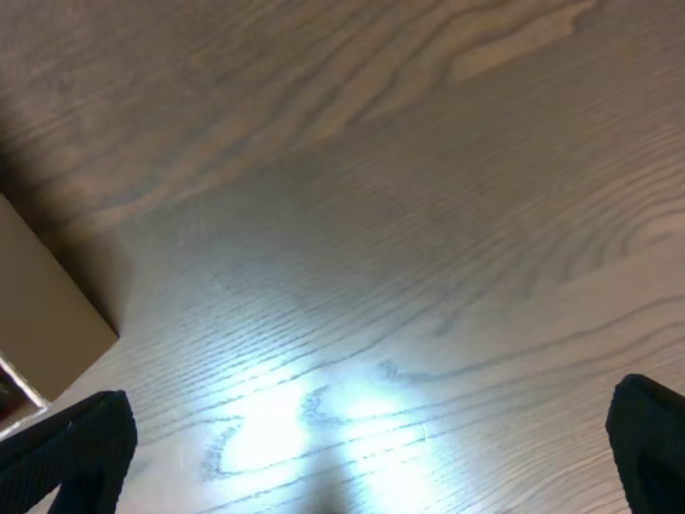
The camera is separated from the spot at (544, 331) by 38.0 centimeters.
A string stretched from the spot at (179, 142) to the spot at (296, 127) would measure 8.4 centimeters.
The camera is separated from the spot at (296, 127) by 33.6 centimeters.
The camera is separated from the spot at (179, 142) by 33.5 centimeters.
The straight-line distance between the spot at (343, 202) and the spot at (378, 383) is 15.2 centimeters.
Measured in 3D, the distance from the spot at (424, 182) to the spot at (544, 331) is 16.3 centimeters.
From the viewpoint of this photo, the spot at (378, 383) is 38.2 centimeters away.
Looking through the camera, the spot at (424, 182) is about 34.9 centimeters away.
